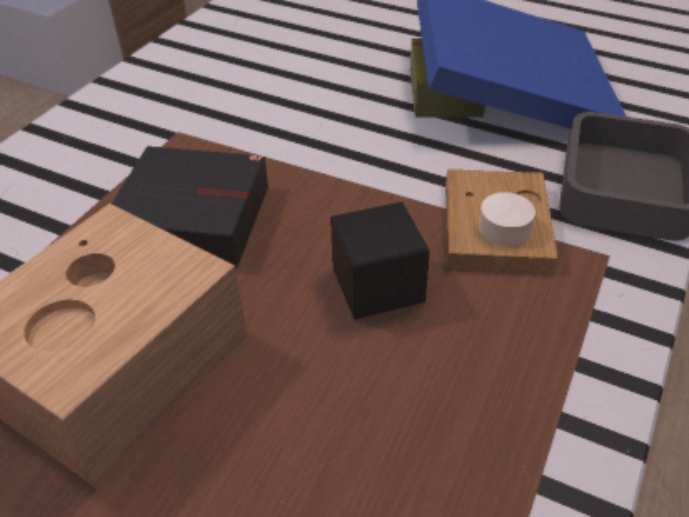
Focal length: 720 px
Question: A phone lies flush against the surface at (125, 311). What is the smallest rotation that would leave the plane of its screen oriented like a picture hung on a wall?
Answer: 90°

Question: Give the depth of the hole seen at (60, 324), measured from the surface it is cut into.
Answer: 7 mm

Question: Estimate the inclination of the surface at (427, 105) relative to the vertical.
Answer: 0°

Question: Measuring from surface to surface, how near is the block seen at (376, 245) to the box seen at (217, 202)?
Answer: 66 mm

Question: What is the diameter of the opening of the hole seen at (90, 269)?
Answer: 27 mm

